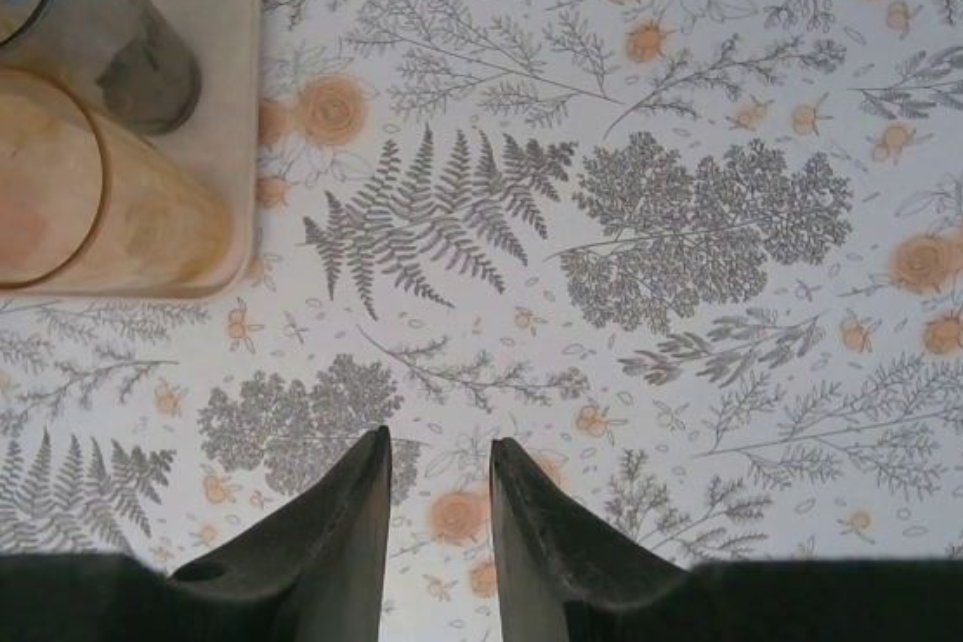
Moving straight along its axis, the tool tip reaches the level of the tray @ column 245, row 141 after 261 millimetres.
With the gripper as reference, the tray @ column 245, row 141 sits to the left.
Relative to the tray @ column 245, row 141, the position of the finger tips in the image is lower.
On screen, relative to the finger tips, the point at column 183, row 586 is lower.
